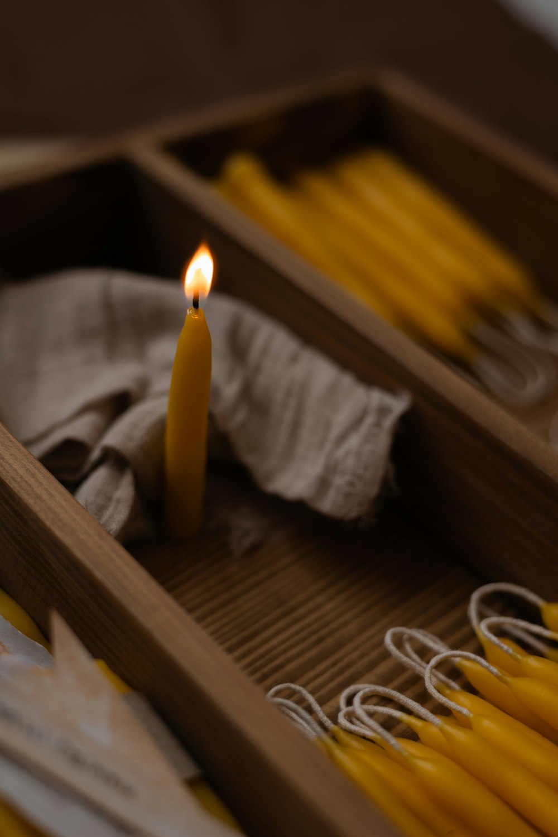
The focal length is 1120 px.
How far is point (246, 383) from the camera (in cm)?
50.4
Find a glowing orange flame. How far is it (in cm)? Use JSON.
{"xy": [199, 274], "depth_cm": 39.1}
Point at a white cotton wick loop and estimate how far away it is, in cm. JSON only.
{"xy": [395, 700], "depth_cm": 41.3}
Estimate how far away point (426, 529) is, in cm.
49.5
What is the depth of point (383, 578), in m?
0.47
